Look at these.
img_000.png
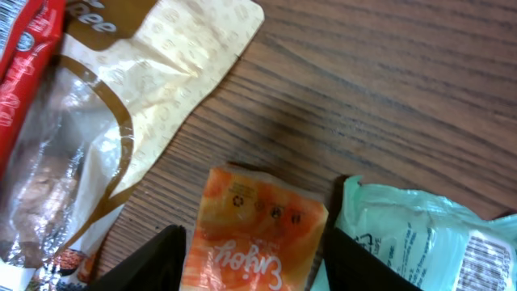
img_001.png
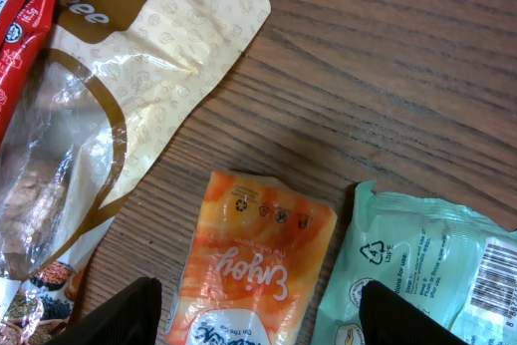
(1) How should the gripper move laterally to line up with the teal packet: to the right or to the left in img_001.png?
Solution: right
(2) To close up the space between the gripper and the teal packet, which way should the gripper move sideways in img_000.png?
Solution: right
